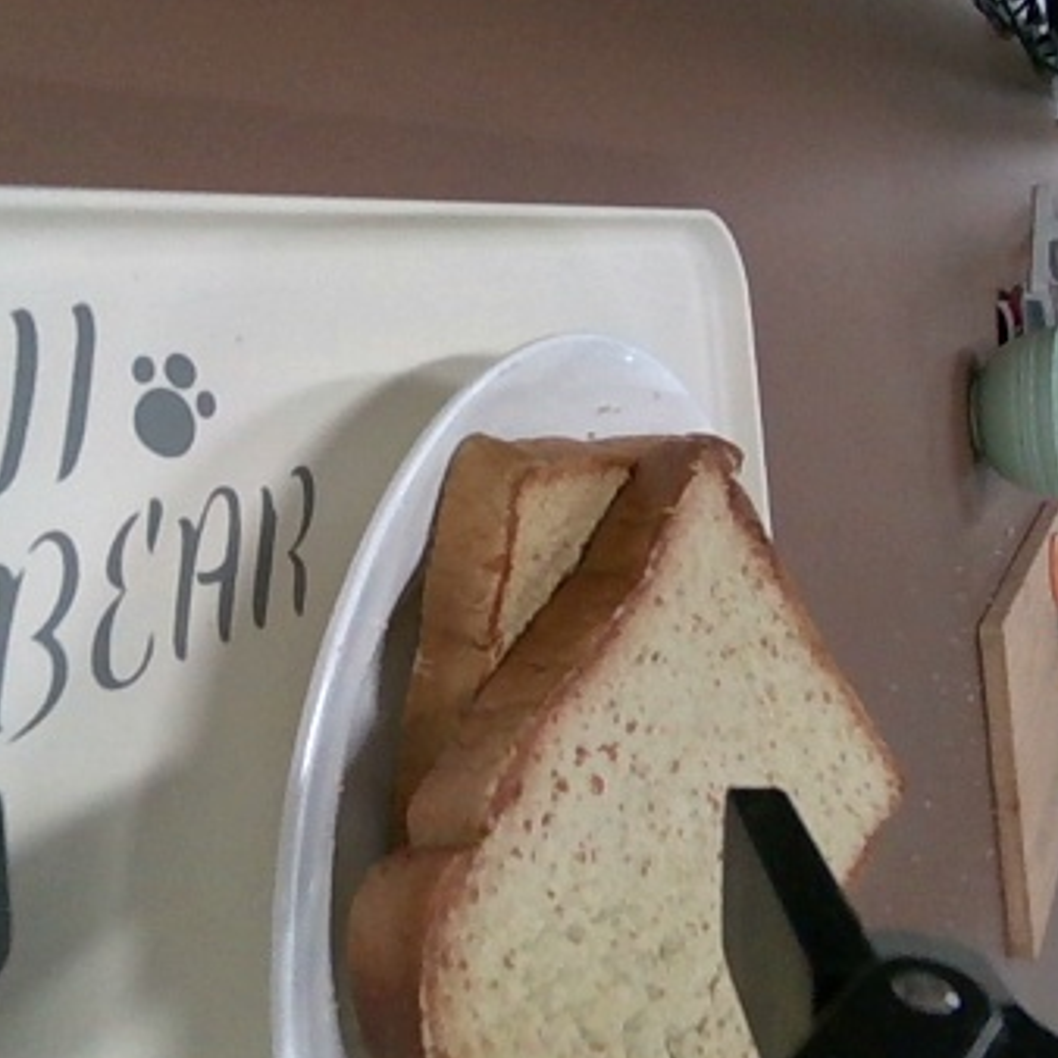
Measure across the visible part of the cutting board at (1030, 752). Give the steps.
Physical span ~ 28.3 cm
Opposite edges: (1021, 544), (1040, 947)
Apparent span = sqrt((1040 - 1021)**2 + (947 - 544)**2) = 403 px
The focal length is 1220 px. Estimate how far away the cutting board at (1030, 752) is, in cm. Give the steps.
Distance from the camera = focal length * physical span / apparent span = 1220 * 28.3 / 403 = 85.7 cm
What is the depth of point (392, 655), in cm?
25.6
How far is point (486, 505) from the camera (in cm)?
24.1
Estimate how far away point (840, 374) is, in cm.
57.1
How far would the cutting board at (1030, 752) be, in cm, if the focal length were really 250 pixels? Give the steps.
Distance from the camera = focal length * physical span / apparent span = 250 * 28.3 / 403 = 17.6 cm
